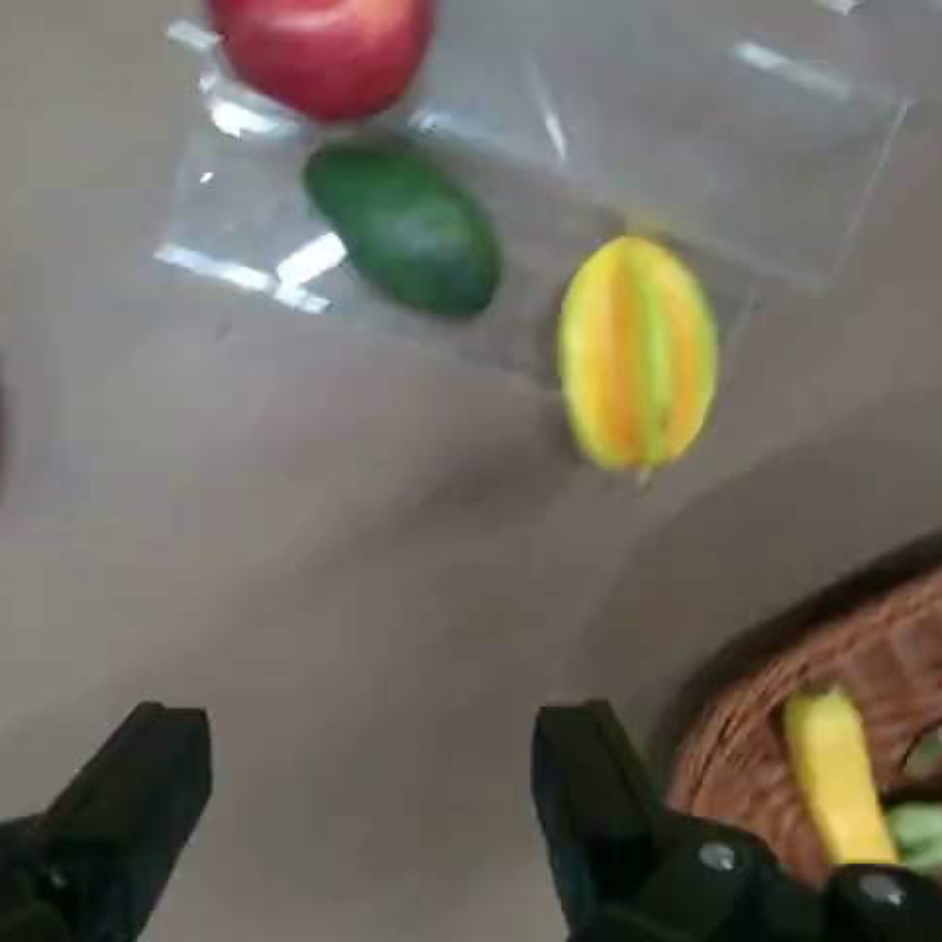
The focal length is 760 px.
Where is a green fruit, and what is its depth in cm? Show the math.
Location: (405, 228)
Opposite edges: (323, 143), (487, 307)
Span in the image = √((487 - 323)² + (307 - 143)²) = 232 px
Actual span ≈ 10.0 cm
Distance from the camera = focal length · actual span / span in the image = 760 · 10.0 / 232 = 32.8 cm
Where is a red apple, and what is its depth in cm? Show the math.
Location: (320, 48)
Opposite edges: (226, 62), (422, 62)
Span in the image = 422 - 226 = 196 px
Actual span ≈ 6.3 cm
Distance from the camera = focal length · actual span / span in the image = 760 · 6.3 / 196 = 24.4 cm
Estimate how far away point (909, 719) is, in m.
0.470
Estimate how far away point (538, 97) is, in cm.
38.1
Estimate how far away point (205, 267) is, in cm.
38.9
